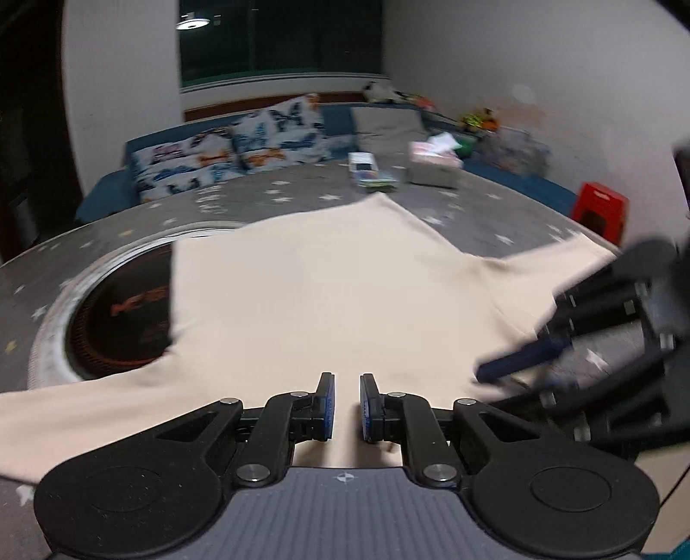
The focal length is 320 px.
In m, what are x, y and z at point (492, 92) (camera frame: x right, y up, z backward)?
(1.092, 1.579, -1.841)

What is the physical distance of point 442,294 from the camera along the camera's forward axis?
0.820ft

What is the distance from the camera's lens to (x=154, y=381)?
18.7 centimetres

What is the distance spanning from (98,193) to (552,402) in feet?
5.364

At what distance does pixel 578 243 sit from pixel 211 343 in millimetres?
416

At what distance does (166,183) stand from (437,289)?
1.684 metres

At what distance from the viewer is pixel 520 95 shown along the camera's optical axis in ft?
5.454

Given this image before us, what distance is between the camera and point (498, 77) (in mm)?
1737

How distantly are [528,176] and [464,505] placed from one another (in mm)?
2219

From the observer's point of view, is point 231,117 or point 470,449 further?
point 231,117

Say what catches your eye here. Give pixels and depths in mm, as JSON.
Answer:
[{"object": "tissue box", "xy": [433, 166], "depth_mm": 487}, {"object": "red stool", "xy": [599, 211], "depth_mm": 1279}, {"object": "round inset hob", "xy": [120, 318], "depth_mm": 248}, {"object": "sofa", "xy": [221, 123], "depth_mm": 1644}, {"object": "cream long-sleeved shirt", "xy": [327, 293], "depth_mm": 261}, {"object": "grey star-patterned table cover", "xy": [495, 224], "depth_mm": 392}]

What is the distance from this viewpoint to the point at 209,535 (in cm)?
4.1

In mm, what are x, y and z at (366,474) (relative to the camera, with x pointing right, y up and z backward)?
(4, -36, -61)

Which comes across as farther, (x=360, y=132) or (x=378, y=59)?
(x=378, y=59)

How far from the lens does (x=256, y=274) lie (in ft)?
0.945

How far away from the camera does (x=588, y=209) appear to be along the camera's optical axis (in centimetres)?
134.0

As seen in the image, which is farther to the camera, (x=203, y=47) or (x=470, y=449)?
(x=203, y=47)

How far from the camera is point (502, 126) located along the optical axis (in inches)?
73.38
